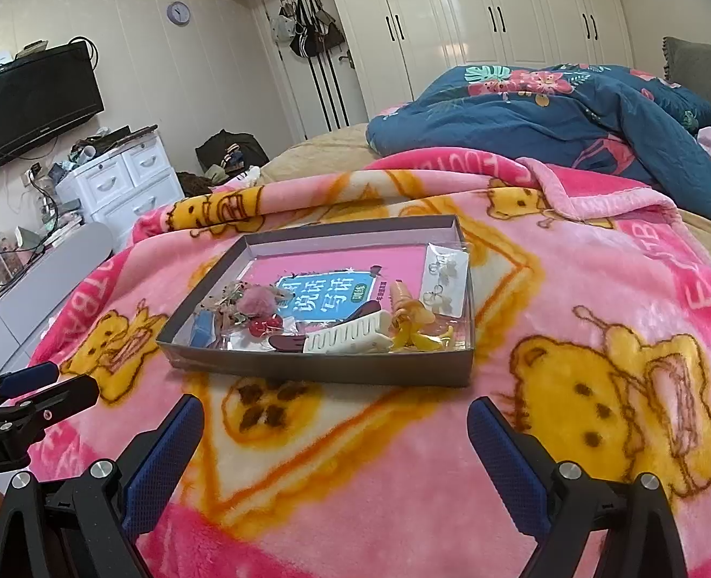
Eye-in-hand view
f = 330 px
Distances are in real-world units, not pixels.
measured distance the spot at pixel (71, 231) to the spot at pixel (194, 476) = 55.1in
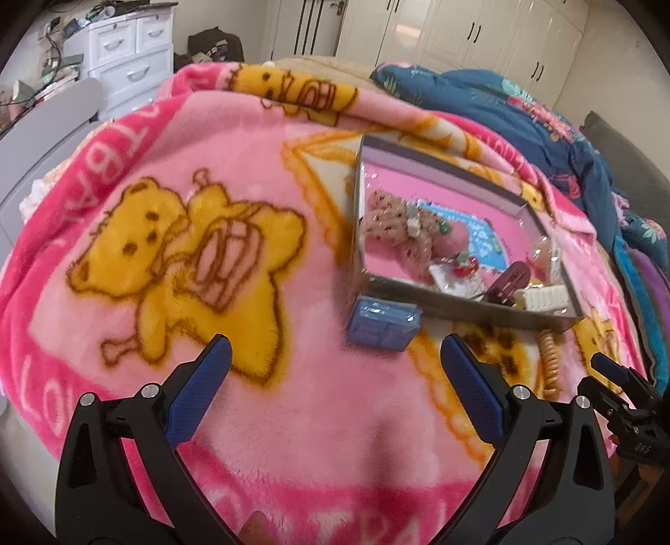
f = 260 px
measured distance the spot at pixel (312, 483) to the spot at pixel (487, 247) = 11.8in
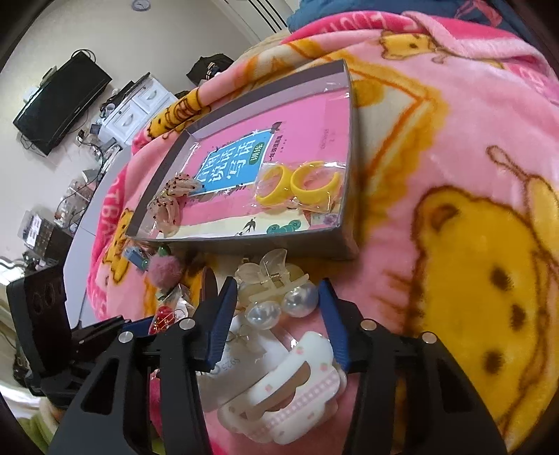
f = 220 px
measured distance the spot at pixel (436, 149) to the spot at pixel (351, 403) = 6.8in
